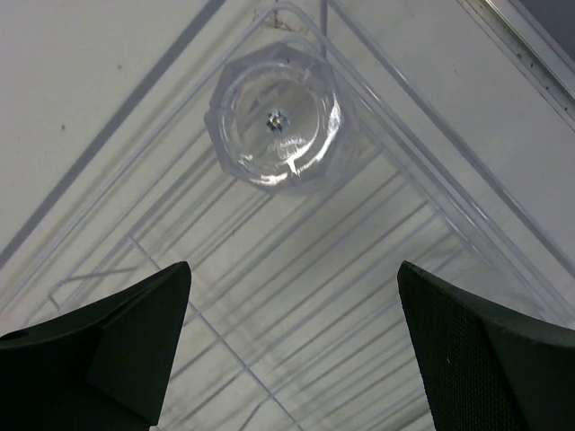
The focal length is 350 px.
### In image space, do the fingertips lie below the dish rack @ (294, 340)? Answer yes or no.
no

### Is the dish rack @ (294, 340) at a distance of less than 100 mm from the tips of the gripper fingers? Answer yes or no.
no

